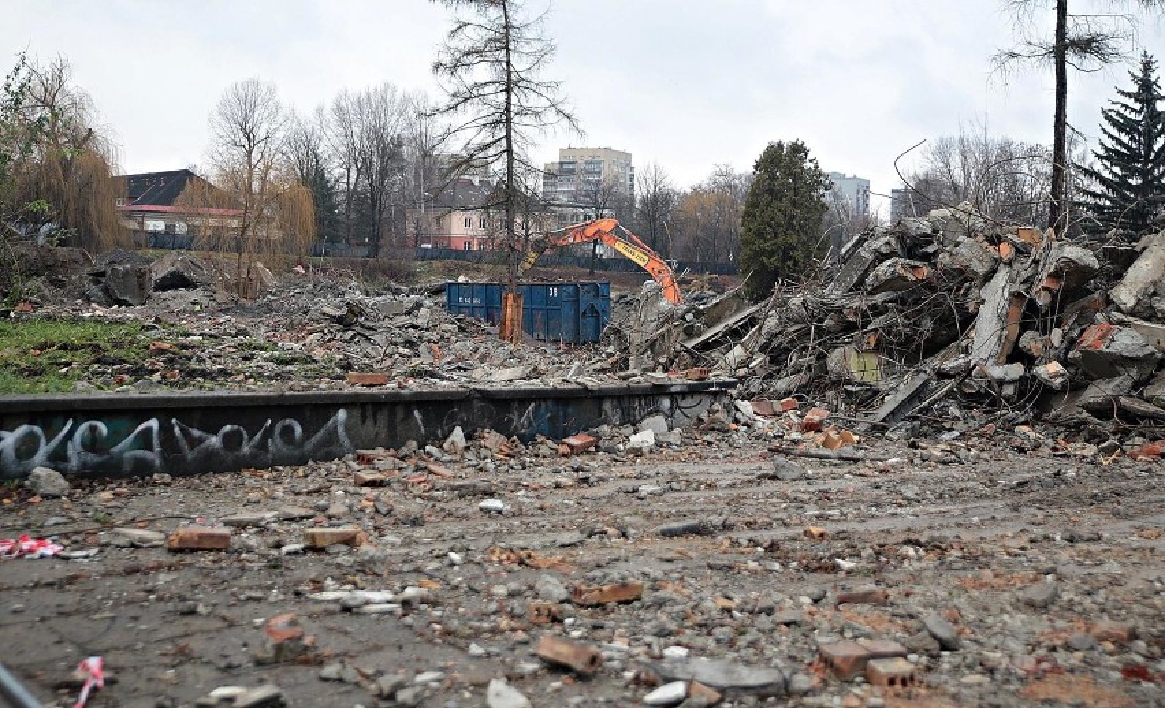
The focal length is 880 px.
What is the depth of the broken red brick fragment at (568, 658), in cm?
318.6
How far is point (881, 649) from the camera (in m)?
3.286
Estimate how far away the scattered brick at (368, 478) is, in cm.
639.8
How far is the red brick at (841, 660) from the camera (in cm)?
318.2
